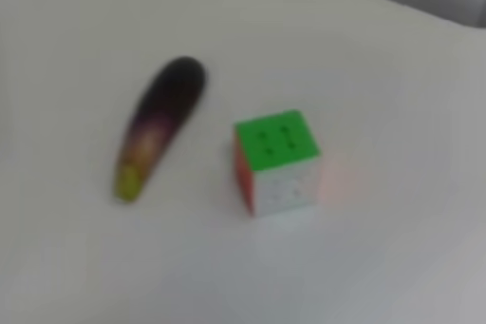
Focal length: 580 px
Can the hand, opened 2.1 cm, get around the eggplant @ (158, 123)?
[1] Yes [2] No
2
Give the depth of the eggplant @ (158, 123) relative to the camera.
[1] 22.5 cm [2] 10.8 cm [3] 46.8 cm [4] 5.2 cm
3
